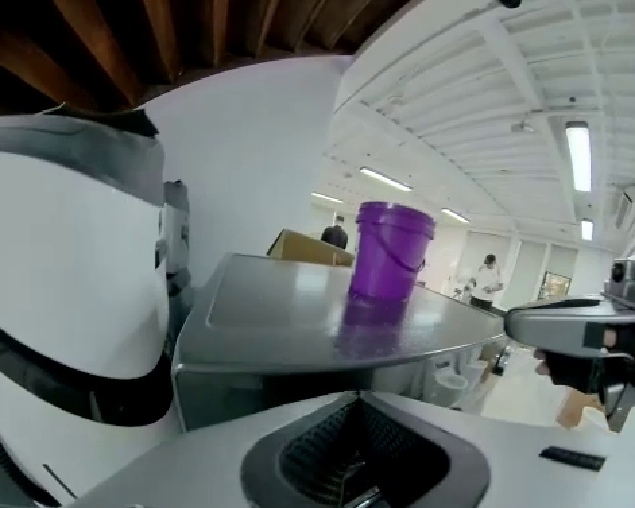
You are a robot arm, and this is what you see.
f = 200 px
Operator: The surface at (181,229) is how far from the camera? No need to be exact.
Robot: It's 97 cm away.
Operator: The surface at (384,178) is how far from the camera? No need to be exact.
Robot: It's 358 cm away.
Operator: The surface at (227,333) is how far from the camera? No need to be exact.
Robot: It's 16 cm away.
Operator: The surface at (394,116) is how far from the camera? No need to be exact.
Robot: It's 226 cm away.
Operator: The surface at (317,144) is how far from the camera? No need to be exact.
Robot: It's 157 cm away.
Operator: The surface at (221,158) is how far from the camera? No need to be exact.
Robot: It's 132 cm away.
